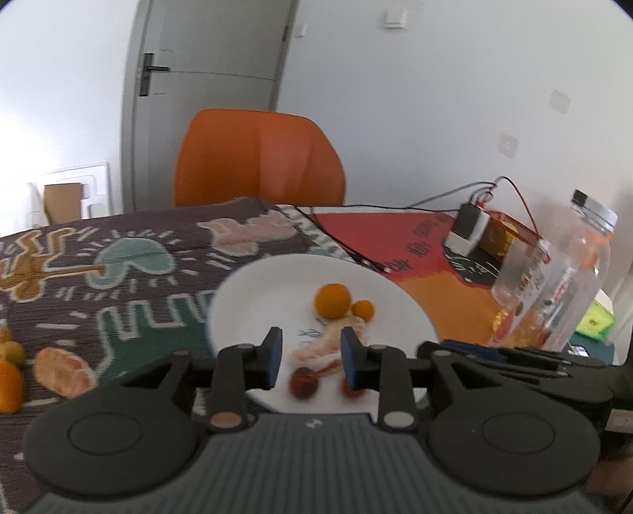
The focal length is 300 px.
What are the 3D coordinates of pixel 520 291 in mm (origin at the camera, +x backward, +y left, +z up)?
(-309, -266, -35)

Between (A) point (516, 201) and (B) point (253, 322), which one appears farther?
(A) point (516, 201)

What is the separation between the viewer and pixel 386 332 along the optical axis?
28.6cm

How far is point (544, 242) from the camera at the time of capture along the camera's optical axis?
256 mm

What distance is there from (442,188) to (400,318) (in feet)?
2.21

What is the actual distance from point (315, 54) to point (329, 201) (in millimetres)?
948

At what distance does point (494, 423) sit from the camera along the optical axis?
0.05 m

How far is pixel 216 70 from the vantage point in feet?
4.17

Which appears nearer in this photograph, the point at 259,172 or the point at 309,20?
the point at 259,172

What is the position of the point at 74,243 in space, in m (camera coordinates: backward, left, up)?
(-0.314, 0.337, 0.029)

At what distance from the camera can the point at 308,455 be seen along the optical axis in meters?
0.05

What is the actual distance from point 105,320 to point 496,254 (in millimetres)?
715

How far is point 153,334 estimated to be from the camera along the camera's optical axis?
23.4 centimetres

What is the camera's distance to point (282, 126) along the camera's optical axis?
0.76 m

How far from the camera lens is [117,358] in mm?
203

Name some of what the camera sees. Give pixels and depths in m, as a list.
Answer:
- plate (257, 293): 0.285 m
- red fruit (303, 382): 0.209 m

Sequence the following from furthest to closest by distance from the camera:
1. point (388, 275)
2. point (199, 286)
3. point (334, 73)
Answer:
1. point (334, 73)
2. point (388, 275)
3. point (199, 286)

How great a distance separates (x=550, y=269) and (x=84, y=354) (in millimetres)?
446
